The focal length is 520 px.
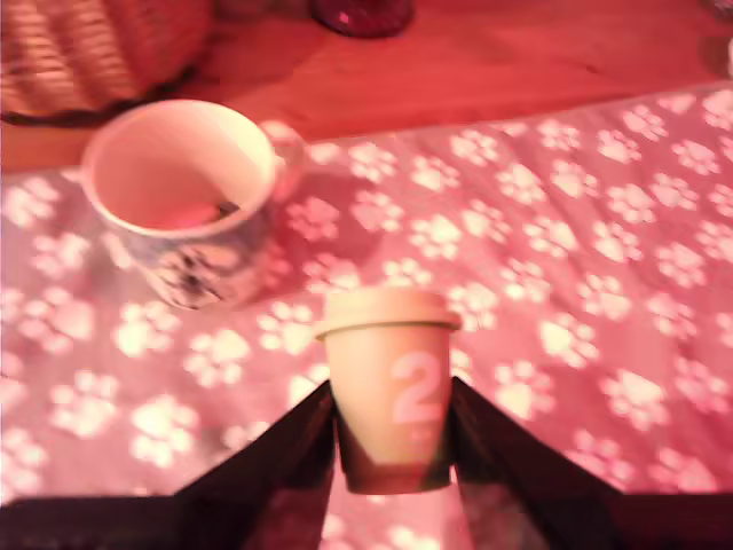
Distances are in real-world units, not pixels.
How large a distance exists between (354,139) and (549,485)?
316mm

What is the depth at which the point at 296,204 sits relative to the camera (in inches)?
13.00

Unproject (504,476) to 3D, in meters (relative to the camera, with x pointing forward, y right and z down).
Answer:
(0.082, 0.021, 0.031)

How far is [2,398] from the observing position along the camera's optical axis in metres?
0.252

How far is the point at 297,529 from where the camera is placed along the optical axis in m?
0.089

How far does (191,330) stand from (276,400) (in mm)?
61

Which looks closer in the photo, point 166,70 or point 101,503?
point 101,503

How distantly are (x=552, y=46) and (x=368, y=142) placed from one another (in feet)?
0.684

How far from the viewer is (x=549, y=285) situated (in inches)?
12.42

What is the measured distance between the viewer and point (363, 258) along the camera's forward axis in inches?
12.36

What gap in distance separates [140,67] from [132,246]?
15.5 cm

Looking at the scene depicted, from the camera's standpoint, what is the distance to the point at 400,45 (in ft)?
1.412

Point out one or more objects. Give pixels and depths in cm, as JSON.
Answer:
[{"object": "capsule", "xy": [391, 378], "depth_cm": 10.6}]

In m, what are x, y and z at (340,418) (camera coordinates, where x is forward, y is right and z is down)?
(0.114, -0.006, 0.031)

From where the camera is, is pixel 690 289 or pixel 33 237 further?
pixel 690 289

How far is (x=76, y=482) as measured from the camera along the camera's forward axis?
236 mm

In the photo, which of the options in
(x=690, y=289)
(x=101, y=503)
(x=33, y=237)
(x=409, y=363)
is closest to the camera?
(x=101, y=503)

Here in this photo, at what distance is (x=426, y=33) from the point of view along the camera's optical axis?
442mm
